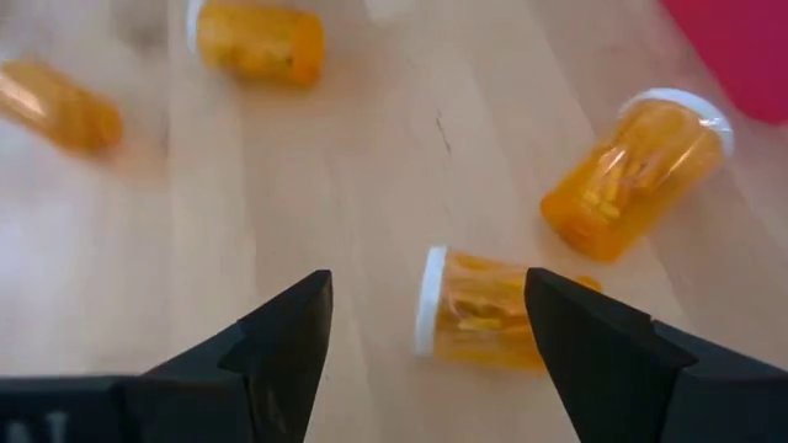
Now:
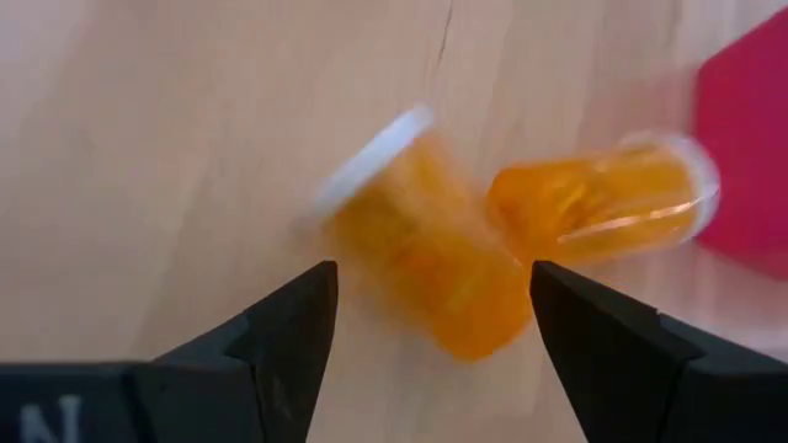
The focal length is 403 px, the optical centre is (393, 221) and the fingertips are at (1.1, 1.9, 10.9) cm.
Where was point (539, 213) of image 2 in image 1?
[588, 222]
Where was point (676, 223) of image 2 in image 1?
[702, 156]
